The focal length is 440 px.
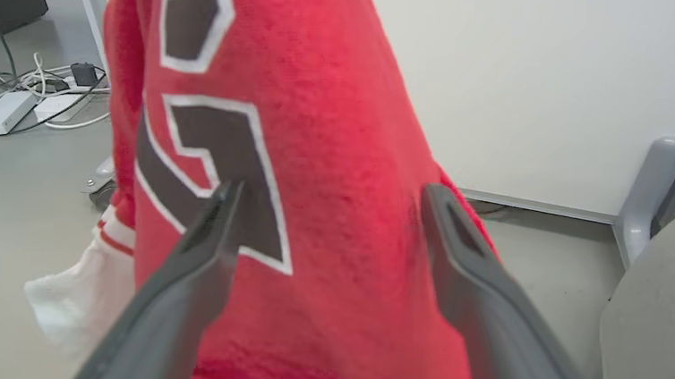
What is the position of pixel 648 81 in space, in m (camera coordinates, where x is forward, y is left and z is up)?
(0.585, -0.428, 0.149)

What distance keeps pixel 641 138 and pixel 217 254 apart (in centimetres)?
73.3

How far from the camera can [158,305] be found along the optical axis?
0.072 meters

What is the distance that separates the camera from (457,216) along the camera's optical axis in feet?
0.310

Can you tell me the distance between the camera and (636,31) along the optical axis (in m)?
0.553

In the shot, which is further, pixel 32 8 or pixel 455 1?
pixel 32 8

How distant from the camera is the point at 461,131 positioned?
721 millimetres

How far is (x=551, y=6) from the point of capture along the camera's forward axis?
0.566 m

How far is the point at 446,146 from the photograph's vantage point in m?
0.746

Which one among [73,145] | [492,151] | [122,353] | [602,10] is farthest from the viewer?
[73,145]

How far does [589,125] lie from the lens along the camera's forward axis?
64.8 centimetres

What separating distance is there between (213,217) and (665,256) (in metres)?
0.470

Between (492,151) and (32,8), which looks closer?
(492,151)

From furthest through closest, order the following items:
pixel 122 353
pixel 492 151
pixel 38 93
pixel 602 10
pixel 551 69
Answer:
1. pixel 38 93
2. pixel 492 151
3. pixel 551 69
4. pixel 602 10
5. pixel 122 353

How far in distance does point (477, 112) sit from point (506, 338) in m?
0.669

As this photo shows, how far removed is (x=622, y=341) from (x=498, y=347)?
0.480m

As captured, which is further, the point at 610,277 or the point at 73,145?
the point at 73,145

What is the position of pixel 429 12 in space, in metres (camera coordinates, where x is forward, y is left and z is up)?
(0.619, -0.132, 0.257)

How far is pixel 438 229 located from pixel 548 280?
73.5 cm

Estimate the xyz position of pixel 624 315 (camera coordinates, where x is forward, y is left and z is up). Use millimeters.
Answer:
(458, -302, -133)

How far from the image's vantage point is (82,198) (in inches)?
35.26

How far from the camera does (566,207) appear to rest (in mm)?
748

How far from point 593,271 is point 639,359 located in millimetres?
379
